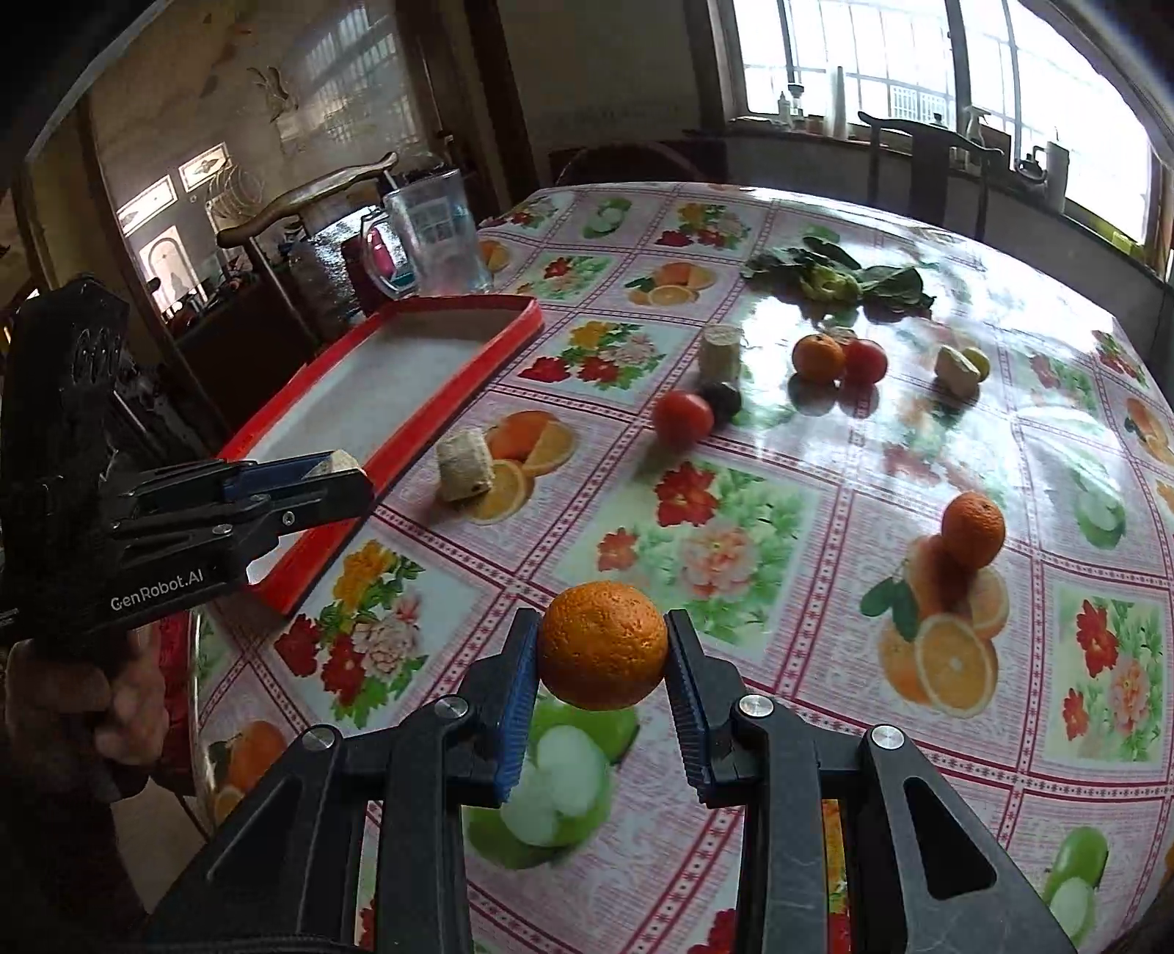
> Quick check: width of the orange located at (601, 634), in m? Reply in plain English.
For the orange located at (601, 634), the width is 0.031 m.
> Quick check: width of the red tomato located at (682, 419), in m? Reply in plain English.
For the red tomato located at (682, 419), the width is 0.030 m.
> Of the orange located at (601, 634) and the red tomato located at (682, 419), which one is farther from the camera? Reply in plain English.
From the camera's viewpoint, the farther of the red tomato located at (682, 419) and the orange located at (601, 634) is the red tomato.
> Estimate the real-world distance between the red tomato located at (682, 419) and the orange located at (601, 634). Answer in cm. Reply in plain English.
A string stretched from the red tomato located at (682, 419) to the orange located at (601, 634) would measure 15.1 cm.
